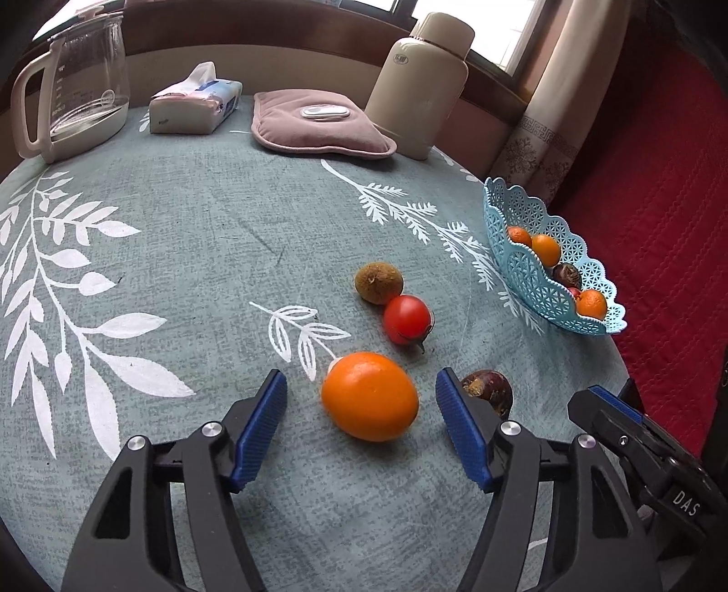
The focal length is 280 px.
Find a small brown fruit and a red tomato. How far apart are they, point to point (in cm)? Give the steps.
Small brown fruit: at (377, 282), depth: about 15.9 cm
Red tomato: at (408, 319), depth: about 14.6 cm
Gap across the image: about 2.5 cm
Depth gap = 15.9 - 14.6 = 1.3 cm
Distance = sqrt(gap across the image^2 + depth gap^2) = sqrt(2.5^2 + 1.3^2) = 2.8 cm
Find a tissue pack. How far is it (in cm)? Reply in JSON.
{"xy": [198, 103], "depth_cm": 21.8}
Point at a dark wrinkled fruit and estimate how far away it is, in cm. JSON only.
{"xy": [489, 385], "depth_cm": 12.4}
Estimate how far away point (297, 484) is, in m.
0.10
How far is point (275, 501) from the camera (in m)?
0.09
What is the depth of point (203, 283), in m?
0.14
